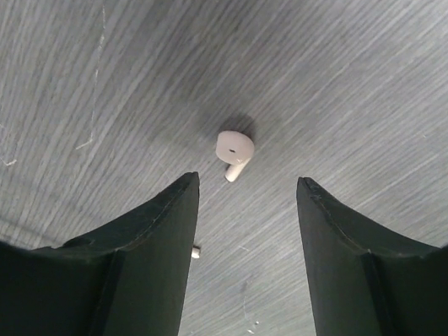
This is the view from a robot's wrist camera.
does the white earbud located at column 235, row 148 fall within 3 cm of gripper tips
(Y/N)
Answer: Y.
